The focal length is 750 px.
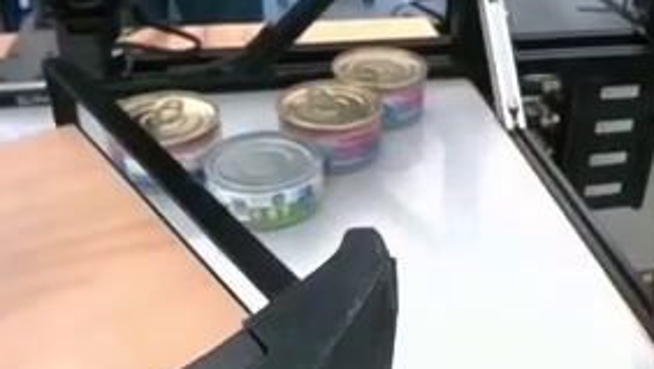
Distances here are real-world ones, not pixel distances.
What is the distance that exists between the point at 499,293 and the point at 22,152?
0.298m

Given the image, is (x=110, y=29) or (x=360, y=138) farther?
(x=110, y=29)

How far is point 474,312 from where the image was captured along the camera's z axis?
48.2cm

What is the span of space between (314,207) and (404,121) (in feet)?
0.500

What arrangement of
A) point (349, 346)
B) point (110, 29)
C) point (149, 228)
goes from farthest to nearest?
point (110, 29), point (149, 228), point (349, 346)

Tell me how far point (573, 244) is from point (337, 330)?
0.497 m

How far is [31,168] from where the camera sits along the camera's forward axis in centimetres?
34.3

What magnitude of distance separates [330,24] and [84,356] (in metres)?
0.659

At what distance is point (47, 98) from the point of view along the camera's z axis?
28.56 inches

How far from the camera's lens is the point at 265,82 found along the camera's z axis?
744mm

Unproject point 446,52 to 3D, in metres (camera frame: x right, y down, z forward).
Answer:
(0.131, -0.144, 0.800)

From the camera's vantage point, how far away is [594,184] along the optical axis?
867 mm

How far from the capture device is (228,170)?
56.9cm

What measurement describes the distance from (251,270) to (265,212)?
1.072 ft

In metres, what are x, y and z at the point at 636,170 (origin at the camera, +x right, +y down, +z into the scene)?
(0.376, -0.016, 0.866)

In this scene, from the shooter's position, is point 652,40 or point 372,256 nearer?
point 372,256

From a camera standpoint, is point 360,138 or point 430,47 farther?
point 430,47

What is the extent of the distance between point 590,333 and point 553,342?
2.6 centimetres

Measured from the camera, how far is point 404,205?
58.7 centimetres

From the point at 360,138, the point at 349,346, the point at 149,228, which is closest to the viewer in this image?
the point at 349,346

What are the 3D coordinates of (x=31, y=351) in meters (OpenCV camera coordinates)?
(-0.087, 0.050, 0.247)

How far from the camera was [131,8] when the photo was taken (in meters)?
0.725

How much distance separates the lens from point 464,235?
0.551 metres
